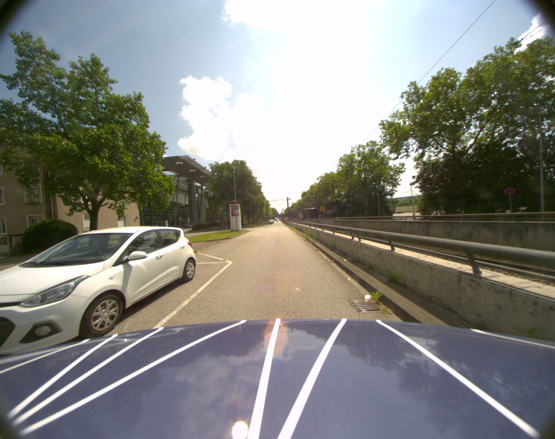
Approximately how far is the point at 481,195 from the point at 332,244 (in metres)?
22.7

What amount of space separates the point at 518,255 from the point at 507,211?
58.9 feet

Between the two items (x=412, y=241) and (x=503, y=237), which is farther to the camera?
(x=412, y=241)

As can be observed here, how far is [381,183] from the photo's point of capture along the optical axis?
40702 mm

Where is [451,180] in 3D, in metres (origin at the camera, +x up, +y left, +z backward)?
(4.72, -19.94, -22.52)

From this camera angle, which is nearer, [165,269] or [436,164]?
[165,269]

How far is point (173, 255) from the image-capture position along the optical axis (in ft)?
14.8

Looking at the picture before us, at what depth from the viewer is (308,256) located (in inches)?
330

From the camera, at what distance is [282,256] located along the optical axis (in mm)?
8672

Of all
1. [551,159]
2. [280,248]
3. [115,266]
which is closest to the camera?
[115,266]

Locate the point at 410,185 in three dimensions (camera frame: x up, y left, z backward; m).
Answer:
(5.30, -19.47, -28.69)

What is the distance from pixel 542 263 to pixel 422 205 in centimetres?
2549

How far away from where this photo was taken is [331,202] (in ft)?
246

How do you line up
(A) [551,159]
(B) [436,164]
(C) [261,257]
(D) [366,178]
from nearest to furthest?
(C) [261,257]
(A) [551,159]
(B) [436,164]
(D) [366,178]

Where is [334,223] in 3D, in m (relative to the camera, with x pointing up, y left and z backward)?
(-0.37, -10.39, -35.83)

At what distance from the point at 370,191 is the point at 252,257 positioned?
4008cm

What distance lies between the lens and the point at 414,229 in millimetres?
14978

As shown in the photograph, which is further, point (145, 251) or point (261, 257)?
point (261, 257)

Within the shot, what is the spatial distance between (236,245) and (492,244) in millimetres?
13770

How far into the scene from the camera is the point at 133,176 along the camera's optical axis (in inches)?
657

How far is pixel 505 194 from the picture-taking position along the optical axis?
17.4m

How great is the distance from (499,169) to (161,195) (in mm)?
32875

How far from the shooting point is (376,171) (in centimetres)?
3847
